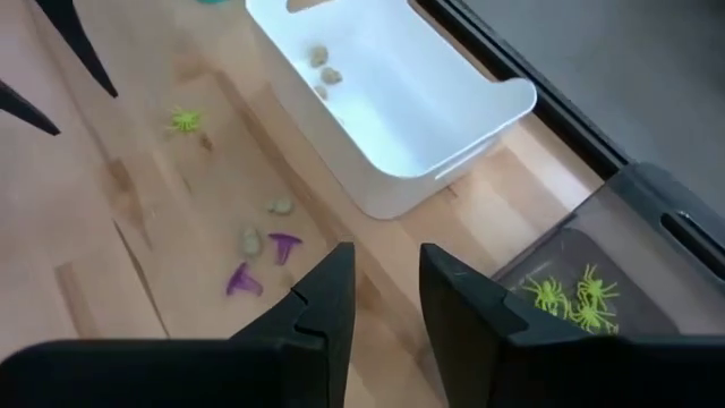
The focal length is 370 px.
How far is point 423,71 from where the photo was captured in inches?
13.03

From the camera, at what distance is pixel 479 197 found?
0.30 metres

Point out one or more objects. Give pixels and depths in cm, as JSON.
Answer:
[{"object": "purple trinkets", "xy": [283, 243], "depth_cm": 26.7}]

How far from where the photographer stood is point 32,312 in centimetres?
23.0

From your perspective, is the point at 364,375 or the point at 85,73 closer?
the point at 364,375

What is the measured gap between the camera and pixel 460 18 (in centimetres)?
37.9

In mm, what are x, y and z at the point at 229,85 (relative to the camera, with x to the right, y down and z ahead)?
(-117, -105, 329)

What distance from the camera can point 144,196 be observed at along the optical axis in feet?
0.89

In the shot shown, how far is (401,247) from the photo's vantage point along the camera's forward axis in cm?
27.7

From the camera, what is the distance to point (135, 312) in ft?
0.78

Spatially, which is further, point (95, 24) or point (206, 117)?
point (95, 24)

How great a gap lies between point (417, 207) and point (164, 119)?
221 millimetres

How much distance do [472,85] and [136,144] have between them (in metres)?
0.27

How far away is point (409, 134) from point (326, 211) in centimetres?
10.3

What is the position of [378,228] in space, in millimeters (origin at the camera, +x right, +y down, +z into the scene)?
(14, 20, 282)

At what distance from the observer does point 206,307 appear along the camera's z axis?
24.3cm

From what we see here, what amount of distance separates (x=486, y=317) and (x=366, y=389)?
7.59 inches
